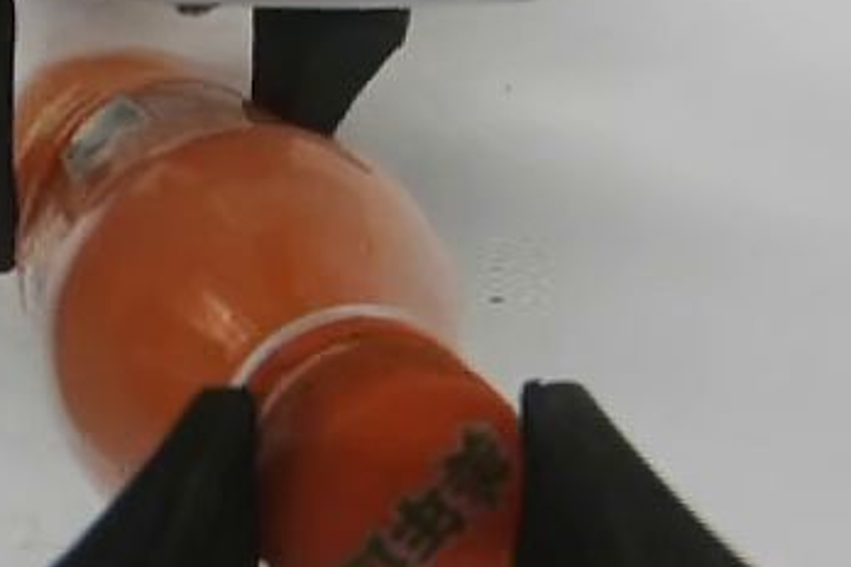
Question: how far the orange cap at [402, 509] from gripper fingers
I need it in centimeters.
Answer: roughly 0.7 cm

